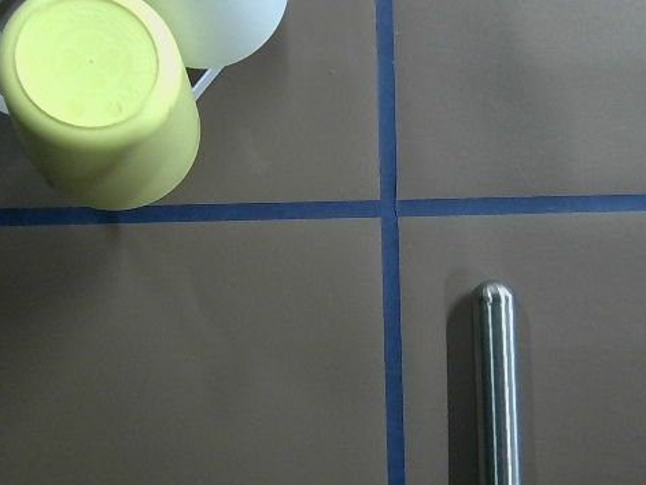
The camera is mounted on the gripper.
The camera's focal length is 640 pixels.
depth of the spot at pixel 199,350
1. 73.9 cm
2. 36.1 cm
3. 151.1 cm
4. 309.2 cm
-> 2.
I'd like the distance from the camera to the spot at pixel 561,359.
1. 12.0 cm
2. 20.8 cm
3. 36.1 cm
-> 3.
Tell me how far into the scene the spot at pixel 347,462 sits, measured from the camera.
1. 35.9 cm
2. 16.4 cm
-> 1.
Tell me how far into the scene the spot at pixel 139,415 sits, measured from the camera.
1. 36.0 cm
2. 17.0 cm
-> 1.
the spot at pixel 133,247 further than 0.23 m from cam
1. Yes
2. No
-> 1.
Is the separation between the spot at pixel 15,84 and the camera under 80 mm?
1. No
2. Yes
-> 1.
